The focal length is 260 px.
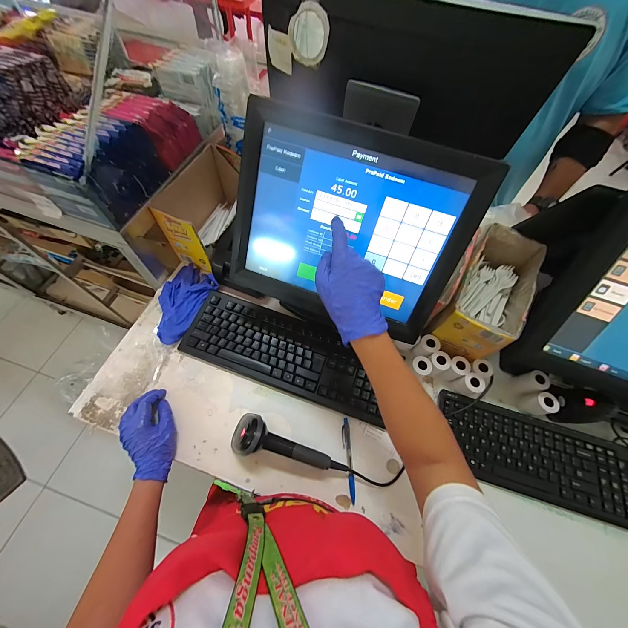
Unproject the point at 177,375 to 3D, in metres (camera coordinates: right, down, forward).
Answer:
(-0.276, 0.125, 0.535)

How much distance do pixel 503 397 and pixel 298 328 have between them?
0.472 metres

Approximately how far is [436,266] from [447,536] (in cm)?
32.5

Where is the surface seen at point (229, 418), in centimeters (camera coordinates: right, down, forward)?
(-16.1, 19.8, 50.3)

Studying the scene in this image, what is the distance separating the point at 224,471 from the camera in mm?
464

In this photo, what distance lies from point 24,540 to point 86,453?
13.81 inches

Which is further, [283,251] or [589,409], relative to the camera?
[589,409]

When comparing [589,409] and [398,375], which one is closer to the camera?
[398,375]

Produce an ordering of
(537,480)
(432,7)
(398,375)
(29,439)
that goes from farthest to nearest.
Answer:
(29,439) → (537,480) → (432,7) → (398,375)

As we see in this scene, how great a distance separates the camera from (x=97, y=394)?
1.663ft

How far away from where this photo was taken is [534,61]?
1.354ft

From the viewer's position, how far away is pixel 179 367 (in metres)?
0.542

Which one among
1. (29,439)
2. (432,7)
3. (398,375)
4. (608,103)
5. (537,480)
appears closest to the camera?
(398,375)

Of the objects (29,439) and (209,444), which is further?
(29,439)

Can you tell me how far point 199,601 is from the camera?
0.673 ft

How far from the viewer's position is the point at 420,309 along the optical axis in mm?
434

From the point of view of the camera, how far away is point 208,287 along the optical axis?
605 millimetres

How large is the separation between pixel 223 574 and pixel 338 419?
0.314 m

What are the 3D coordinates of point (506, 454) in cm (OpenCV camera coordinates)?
(35.7, 26.1, 49.0)

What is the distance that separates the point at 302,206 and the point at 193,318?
13.75 inches

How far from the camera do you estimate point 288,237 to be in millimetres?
446

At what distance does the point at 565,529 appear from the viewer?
1.488 feet

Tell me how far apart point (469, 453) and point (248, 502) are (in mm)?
399
